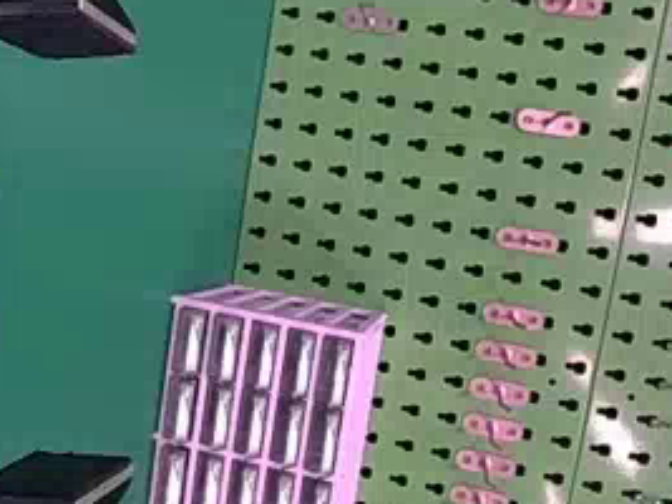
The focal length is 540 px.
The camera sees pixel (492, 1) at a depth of 0.67 metres.
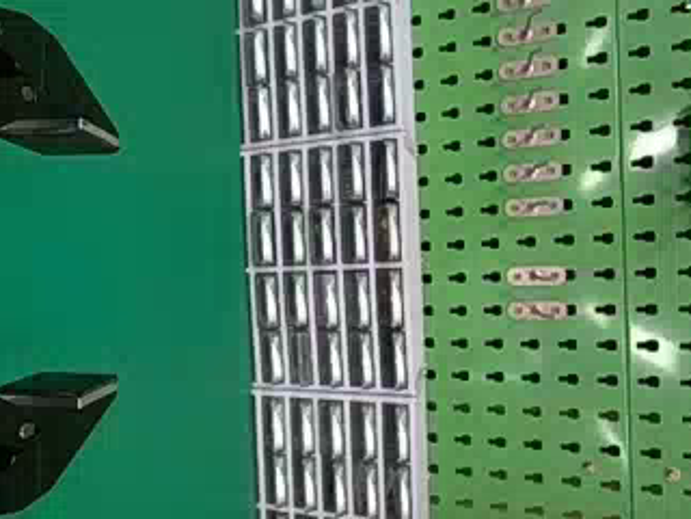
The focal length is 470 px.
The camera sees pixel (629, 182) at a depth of 0.66 metres.
